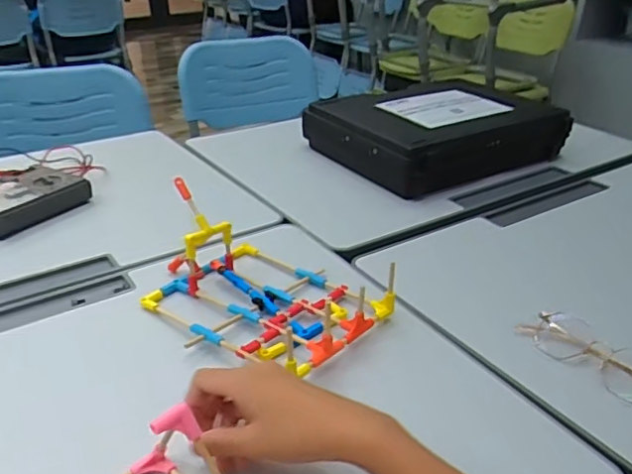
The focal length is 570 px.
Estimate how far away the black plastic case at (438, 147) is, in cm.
97.4
